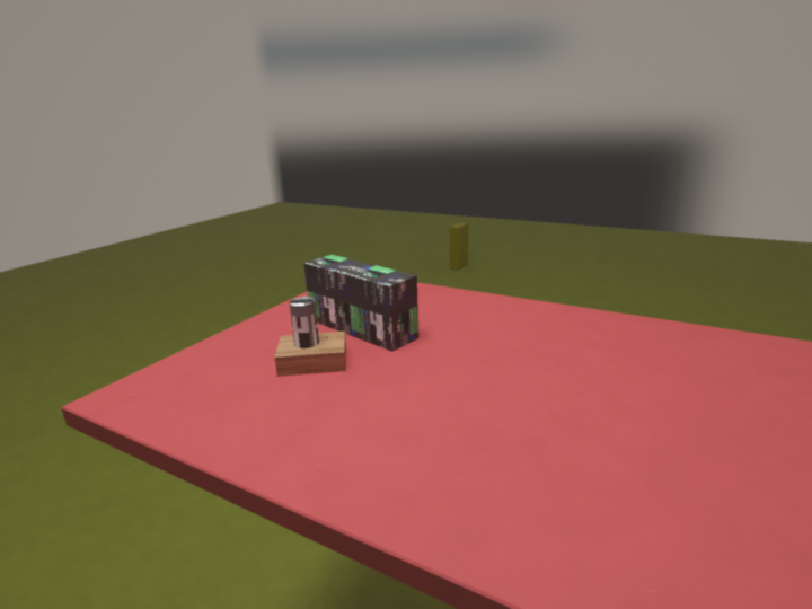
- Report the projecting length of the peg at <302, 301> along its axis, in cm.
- 6 cm
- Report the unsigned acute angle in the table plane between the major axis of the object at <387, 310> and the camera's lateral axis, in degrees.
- 43 degrees
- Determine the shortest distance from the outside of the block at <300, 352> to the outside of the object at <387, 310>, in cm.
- 4 cm
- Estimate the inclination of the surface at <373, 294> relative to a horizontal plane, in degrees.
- 90 degrees
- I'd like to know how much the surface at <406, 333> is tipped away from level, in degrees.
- 90 degrees
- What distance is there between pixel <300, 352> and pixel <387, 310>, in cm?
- 14 cm
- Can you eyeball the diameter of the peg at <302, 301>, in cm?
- 4 cm
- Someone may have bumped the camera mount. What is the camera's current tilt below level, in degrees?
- 21 degrees
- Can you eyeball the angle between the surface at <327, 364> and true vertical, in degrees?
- 0 degrees
